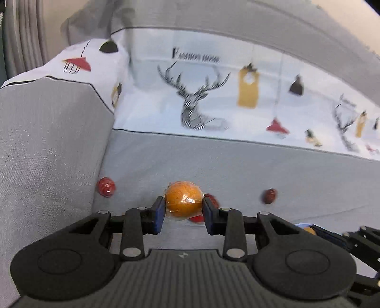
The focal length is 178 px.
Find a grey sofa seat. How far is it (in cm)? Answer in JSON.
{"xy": [261, 171], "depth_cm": 35.8}
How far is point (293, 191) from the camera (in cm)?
32.7
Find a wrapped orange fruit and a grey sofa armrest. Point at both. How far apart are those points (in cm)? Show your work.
Wrapped orange fruit: pixel (184, 200), depth ≈ 15.5 cm
Grey sofa armrest: pixel (47, 147), depth ≈ 17.6 cm
Difference in the image plane ≈ 18.2 cm
Depth difference = 17.6 − 15.5 = 2.1 cm
Straight-line distance = √(difference in the image plane² + depth difference²) = √(18.2² + 2.1²) = 18.3 cm
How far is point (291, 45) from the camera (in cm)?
37.3
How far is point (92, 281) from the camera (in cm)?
4.0
